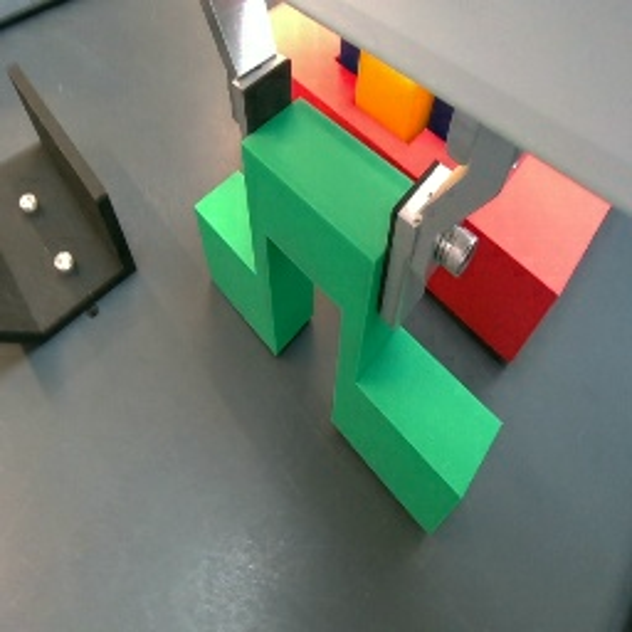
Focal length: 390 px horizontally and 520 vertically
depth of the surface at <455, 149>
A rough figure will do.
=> Depth: 0.10m.
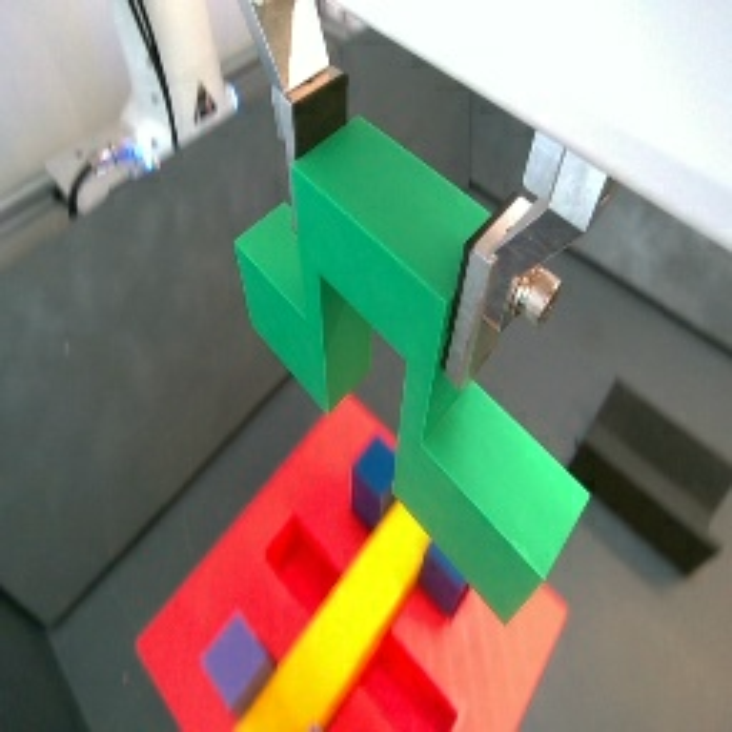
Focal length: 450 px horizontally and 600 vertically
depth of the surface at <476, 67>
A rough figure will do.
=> Depth: 0.07m.
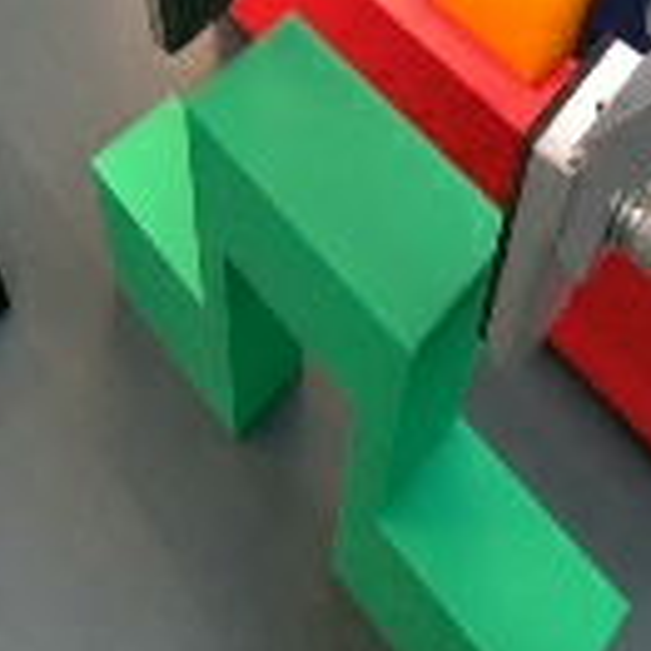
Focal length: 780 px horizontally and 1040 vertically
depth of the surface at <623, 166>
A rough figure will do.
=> Depth: 0.10m.
